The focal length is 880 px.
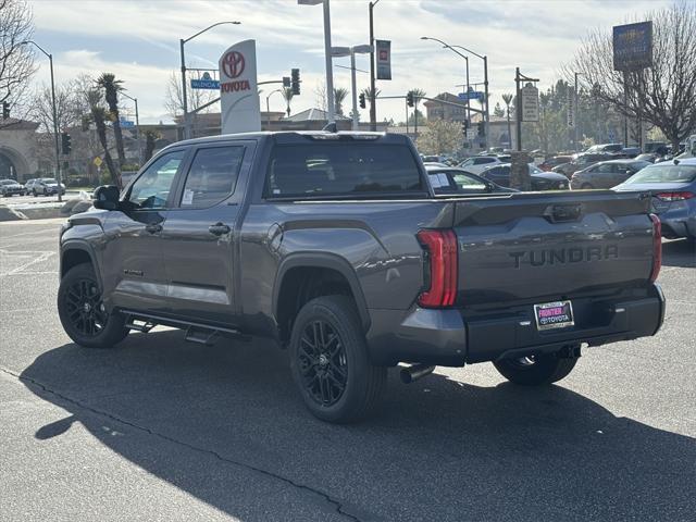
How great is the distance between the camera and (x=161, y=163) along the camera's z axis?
7.61m

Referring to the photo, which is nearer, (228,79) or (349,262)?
(349,262)

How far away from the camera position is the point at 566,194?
5371 millimetres

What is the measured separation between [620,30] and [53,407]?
38532 millimetres

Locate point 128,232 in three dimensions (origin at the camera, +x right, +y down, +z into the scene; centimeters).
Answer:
(-189, -25, 761)

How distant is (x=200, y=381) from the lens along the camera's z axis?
23.5 ft

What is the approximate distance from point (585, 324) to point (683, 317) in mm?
4376

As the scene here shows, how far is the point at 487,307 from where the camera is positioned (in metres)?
5.12

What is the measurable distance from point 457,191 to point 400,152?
1090cm

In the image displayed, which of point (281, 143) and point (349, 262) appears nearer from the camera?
point (349, 262)

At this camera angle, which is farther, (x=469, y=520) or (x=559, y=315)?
(x=559, y=315)

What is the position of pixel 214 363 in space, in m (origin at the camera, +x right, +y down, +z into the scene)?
(-1.19, 0.92, 7.85)

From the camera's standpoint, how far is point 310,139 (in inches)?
269

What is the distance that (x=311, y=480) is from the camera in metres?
4.75

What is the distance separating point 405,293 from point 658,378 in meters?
2.72

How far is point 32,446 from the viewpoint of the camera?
18.0 feet

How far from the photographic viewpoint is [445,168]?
19812 millimetres

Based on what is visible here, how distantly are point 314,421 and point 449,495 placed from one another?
5.28ft

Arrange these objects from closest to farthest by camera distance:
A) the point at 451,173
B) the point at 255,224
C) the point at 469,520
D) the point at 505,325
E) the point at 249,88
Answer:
1. the point at 469,520
2. the point at 505,325
3. the point at 255,224
4. the point at 451,173
5. the point at 249,88

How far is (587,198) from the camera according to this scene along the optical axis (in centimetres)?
544

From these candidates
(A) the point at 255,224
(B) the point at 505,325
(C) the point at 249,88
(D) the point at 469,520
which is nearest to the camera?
(D) the point at 469,520

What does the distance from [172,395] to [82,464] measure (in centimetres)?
162

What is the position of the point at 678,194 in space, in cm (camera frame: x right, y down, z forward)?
(542, -110, 1446)
